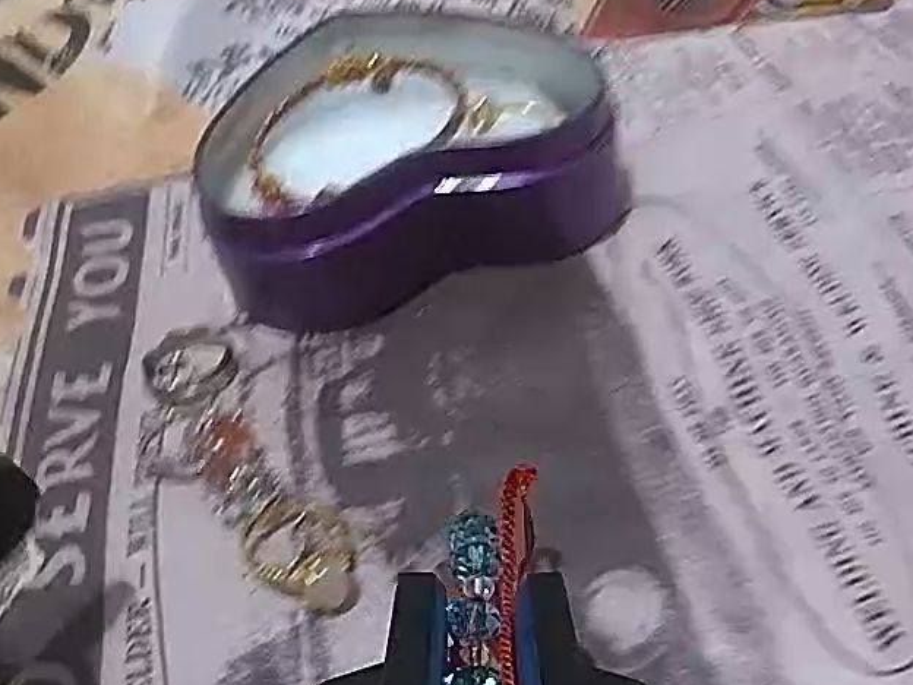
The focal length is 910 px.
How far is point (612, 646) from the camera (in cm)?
13.6
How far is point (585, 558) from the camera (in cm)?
14.7
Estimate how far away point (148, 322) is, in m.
0.213
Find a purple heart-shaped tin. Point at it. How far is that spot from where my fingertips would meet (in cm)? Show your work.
Where the fingertips would meet: at (472, 632), depth ≈ 12.9 cm
Purple heart-shaped tin: at (435, 251), depth ≈ 20.2 cm
Forward = object depth − fingertip depth = 20.2 − 12.9 = 7.3 cm
Right of the fingertips ≈ -0.8 cm
Down from the fingertips ≈ -6.6 cm
Distance = √(forward² + right² + down²) = √(7.3² + (-0.8)² + (-6.6)²) = 9.9 cm
